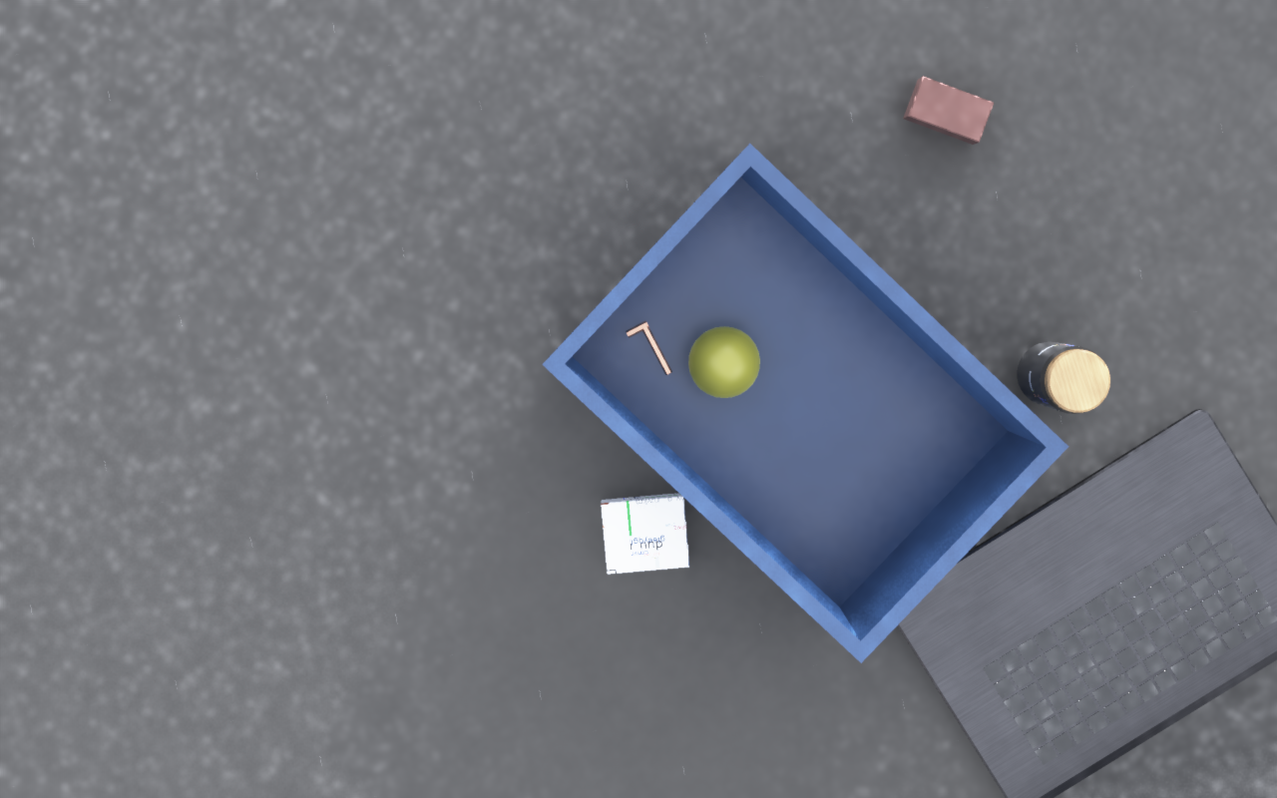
The vector from the point at 711,405 to the laptop at 1119,632 has a length of 1.5 ft.
The hex key at 652,344 lies at roughly 5.9 ft from the camera.
A string stretched from the ball at 723,362 to the point at 195,146 would measure 1.8 ft.
The jar at 1064,377 and the hex key at 652,344 are 1.3 ft apart.
